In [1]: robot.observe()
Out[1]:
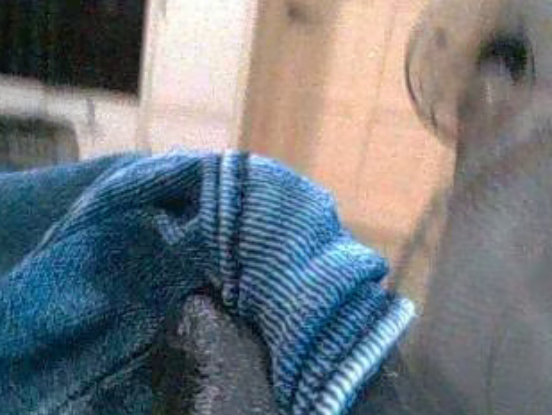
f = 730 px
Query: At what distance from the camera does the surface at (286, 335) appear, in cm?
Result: ~7.5 centimeters
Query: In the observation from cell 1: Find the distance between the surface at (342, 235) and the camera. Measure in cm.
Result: ~8.9 centimeters
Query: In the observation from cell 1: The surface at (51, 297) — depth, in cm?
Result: ~10.2 centimeters
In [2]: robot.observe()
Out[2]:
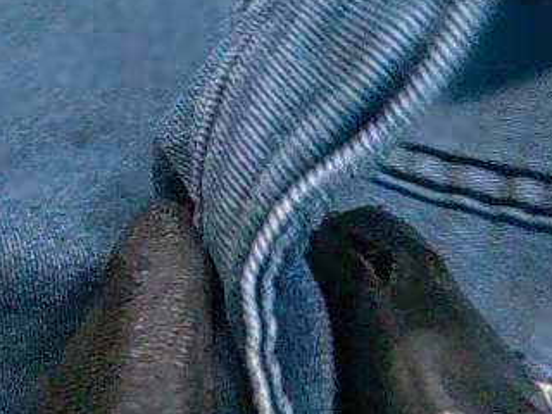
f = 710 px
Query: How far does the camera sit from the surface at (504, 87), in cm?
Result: ~12.1 centimeters
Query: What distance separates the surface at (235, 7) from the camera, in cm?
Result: ~14.3 centimeters
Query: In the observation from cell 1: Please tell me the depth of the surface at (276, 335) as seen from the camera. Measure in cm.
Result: ~7.7 centimeters
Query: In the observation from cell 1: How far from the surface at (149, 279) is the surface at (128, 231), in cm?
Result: ~0.8 centimeters
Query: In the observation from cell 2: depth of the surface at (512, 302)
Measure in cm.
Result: ~10.6 centimeters
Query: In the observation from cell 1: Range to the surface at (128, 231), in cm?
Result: ~10.2 centimeters
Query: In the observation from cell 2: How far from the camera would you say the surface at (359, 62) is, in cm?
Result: ~7.5 centimeters
